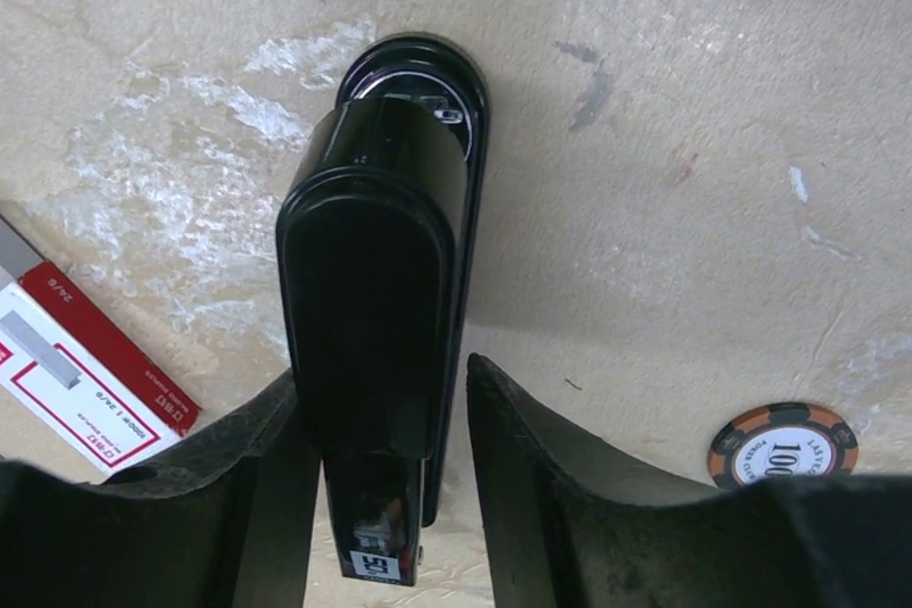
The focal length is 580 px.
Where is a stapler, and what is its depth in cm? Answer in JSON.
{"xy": [377, 217], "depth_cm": 8.4}
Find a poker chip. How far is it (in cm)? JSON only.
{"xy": [786, 439], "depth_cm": 16.6}
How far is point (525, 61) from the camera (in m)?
0.130
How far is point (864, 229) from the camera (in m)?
0.138
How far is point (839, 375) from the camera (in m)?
0.157
